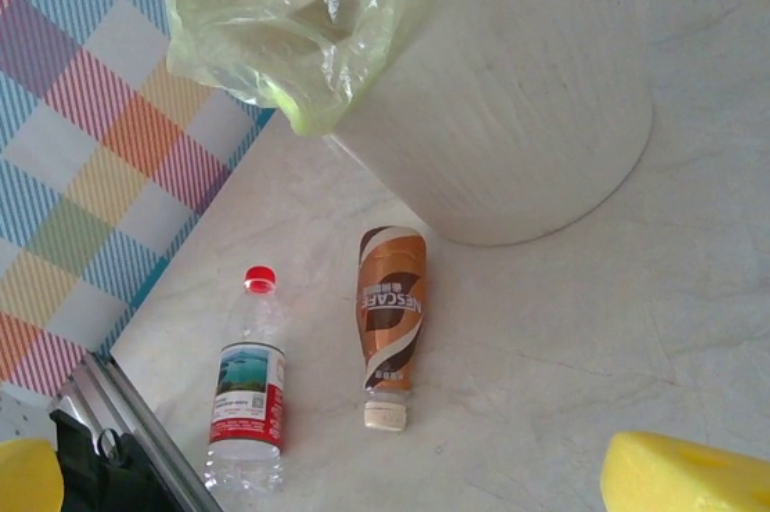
For the fingertips to meet the yellow-green liner bag at (285,22), what sideways, vertical and forward/back shift is required? Reply in plain English. Answer: Travel 2.0 centimetres to the left, 5.9 centimetres up and 22.5 centimetres forward.
